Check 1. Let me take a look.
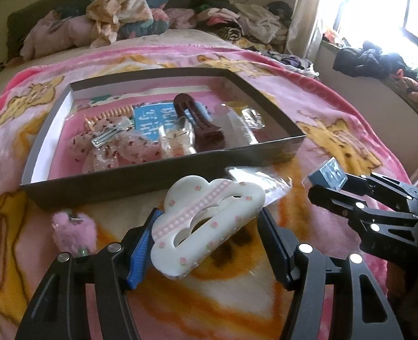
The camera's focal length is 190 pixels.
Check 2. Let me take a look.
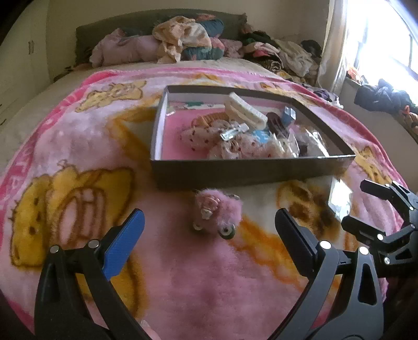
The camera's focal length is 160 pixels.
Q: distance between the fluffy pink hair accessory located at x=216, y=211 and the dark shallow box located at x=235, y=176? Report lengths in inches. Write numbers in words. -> two inches
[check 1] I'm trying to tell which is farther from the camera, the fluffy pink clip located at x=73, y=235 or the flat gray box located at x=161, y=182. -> the flat gray box
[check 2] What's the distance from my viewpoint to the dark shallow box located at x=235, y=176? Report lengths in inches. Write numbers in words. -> six inches
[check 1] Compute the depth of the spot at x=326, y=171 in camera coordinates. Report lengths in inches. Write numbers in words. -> six inches
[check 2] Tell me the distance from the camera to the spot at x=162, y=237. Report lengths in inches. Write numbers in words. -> five inches
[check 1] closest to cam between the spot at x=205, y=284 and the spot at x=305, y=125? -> the spot at x=205, y=284
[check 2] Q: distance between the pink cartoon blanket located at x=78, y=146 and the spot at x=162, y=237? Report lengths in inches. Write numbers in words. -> eight inches
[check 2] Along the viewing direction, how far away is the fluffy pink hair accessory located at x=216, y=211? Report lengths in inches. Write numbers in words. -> four inches
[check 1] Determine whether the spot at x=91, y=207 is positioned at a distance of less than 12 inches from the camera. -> yes
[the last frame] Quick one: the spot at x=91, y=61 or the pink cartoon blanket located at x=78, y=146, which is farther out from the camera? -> the spot at x=91, y=61
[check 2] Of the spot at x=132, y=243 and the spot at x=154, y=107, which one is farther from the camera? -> the spot at x=154, y=107
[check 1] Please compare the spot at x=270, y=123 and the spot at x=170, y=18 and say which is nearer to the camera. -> the spot at x=270, y=123
